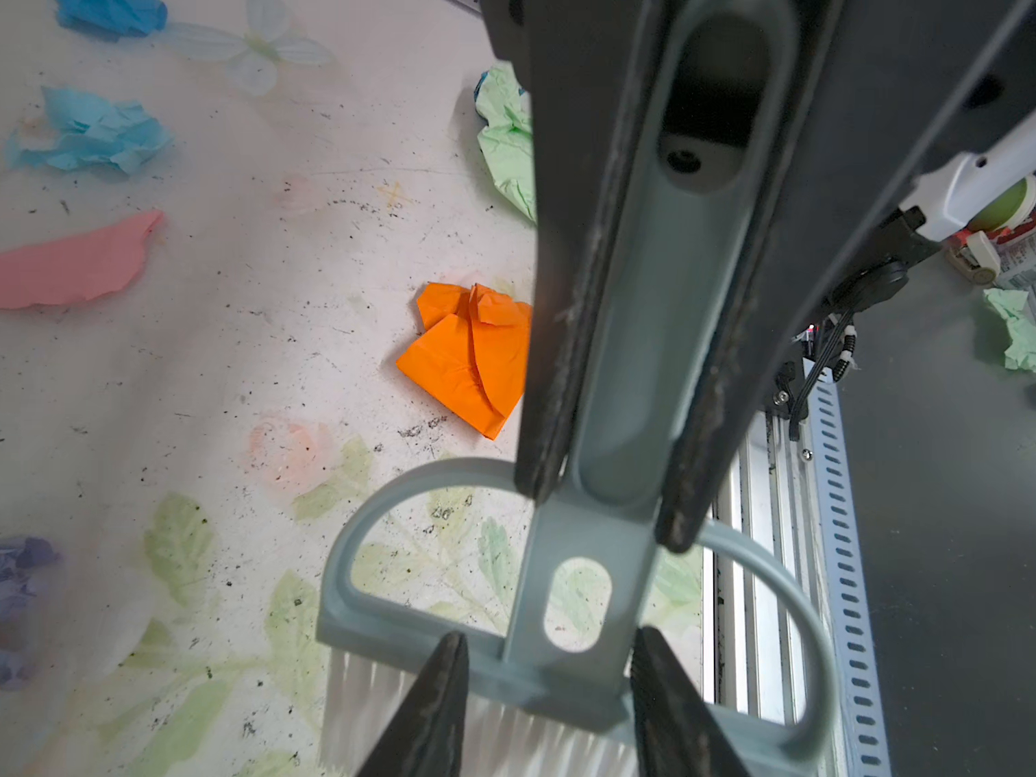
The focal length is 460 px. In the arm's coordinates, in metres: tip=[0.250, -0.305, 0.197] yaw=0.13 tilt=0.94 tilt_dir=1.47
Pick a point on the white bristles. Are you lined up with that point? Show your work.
White bristles: at (538, 762)
Where the gripper would land if lowered straight down: (549, 664)
Offset right in the picture ≈ -0.001 m
Offset up in the picture ≈ -0.017 m
Picture right, in the arm's axes = (cos(yaw), sin(yaw)) = (cos(0.13), sin(0.13)) = (0.992, 0.130)
Picture up, in the arm's axes = (-sin(yaw), cos(yaw)) = (-0.130, 0.992)
Move = offset right × picture right + offset up × picture up = -0.001 × (0.992, 0.130) + (-0.017) × (-0.130, 0.992) = (0.001, -0.017) m
New position = tip + move = (0.250, -0.305) + (0.001, -0.017) = (0.251, -0.322) m
Distance to move = √(0.001² + (-0.017)²) = 0.017 m
Lined up (within 0.02 m)? 0.017 < 0.02, so yes
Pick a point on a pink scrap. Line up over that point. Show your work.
Pink scrap: at (40, 268)
Where the gripper would land if lowered straight down: (549, 664)
Offset right in the picture ≈ -0.235 m
Offset up in the picture ≈ 0.174 m
Picture right, in the arm's axes = (cos(yaw), sin(yaw)) = (cos(0.13), sin(0.13)) = (0.992, 0.130)
Picture up, in the arm's axes = (-sin(yaw), cos(yaw)) = (-0.130, 0.992)
Move = offset right × picture right + offset up × picture up = -0.235 × (0.992, 0.130) + 0.174 × (-0.130, 0.992) = (-0.256, 0.142) m
New position = tip + move = (0.250, -0.305) + (-0.256, 0.142) = (-0.006, -0.163) m
Distance to move = √((-0.256)² + 0.142²) = 0.293 m
Lined up already (within 0.02 m)? 0.293 ≥ 0.02, so no
